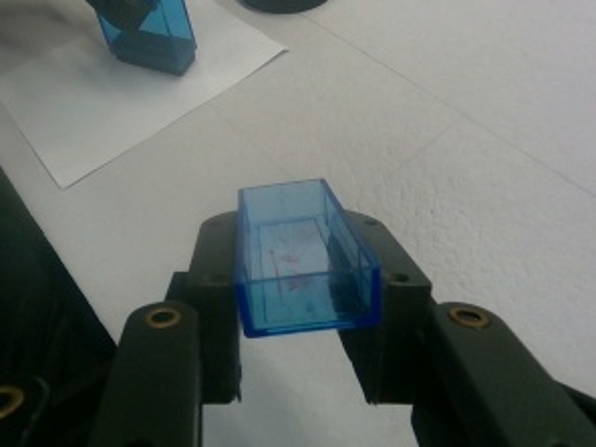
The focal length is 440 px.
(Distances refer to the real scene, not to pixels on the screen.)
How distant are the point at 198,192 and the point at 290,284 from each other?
5.62 inches

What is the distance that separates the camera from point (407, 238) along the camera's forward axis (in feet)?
0.65

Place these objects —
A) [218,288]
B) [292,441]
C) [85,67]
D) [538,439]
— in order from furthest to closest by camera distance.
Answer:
1. [85,67]
2. [292,441]
3. [218,288]
4. [538,439]

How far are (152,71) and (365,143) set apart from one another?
133 millimetres

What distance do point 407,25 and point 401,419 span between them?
22.2 centimetres

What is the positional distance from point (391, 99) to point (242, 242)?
0.578 ft

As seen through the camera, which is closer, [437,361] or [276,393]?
[437,361]

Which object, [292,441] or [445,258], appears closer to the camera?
[292,441]

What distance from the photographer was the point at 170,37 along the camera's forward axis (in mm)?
229

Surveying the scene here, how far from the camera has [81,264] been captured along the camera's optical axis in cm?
18.9

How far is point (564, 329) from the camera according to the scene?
0.585 ft

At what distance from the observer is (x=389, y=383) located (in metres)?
0.08

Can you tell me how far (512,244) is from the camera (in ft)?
0.65

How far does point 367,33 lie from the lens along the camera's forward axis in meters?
0.27

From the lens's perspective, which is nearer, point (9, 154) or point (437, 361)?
point (437, 361)

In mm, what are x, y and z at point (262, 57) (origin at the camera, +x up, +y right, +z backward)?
(99, -21, -258)

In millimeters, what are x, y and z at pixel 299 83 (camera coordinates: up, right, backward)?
(78, 0, -247)

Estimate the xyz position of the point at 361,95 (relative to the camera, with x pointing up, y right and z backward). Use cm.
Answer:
(6.9, 3.4, -24.2)

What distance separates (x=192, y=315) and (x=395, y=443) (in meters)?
0.12

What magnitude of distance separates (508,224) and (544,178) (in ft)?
0.11

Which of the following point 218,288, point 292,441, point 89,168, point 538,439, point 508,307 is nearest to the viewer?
point 538,439

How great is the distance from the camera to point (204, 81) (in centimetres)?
24.8

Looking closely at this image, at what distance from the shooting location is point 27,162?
21.9 cm
